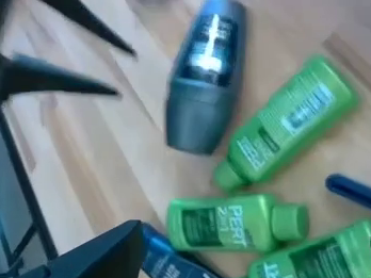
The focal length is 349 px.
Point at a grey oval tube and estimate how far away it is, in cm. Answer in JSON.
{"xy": [203, 85], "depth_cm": 22.3}
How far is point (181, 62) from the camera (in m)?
0.229
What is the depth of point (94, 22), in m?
0.221
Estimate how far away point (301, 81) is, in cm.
19.4
